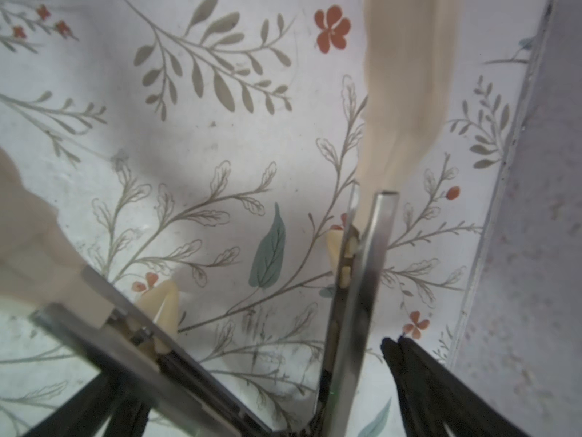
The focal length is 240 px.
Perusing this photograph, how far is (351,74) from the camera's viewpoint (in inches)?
4.15

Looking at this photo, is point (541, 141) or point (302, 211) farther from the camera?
point (541, 141)

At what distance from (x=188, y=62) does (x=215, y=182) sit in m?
0.044

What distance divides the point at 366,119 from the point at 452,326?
111mm

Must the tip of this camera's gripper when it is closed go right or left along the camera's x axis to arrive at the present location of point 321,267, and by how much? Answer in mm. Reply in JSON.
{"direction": "right", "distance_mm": 20}

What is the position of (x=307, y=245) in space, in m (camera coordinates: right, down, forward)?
(0.007, 0.012, 0.111)

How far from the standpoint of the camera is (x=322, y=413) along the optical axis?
0.385 ft

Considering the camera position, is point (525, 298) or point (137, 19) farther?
point (525, 298)

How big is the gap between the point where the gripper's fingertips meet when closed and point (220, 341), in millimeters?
28

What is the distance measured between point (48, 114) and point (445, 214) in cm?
17.2

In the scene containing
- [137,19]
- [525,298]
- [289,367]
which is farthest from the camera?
[525,298]

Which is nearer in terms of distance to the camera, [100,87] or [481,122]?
[100,87]

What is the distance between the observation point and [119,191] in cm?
9.0

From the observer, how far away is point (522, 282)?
174mm

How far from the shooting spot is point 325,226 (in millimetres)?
112

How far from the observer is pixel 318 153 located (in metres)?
0.107

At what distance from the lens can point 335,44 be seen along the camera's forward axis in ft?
0.335

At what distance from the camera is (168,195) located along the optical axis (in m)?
0.095

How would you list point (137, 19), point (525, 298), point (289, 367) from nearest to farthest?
point (137, 19) → point (289, 367) → point (525, 298)

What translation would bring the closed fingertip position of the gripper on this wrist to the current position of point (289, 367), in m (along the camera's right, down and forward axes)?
(0.005, 0.017, 0.022)

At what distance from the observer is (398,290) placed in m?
0.125

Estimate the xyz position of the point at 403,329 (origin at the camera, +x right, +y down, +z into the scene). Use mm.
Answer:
(57, 53, 129)

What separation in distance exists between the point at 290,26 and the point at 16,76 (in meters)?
0.100

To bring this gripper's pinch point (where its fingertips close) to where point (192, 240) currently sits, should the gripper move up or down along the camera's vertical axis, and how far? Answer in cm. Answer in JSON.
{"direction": "up", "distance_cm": 4.0}

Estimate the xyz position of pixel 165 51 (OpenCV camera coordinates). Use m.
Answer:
(-0.047, -0.059, 0.088)

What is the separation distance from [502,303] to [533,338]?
0.94 inches

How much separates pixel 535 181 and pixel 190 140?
8.77 inches
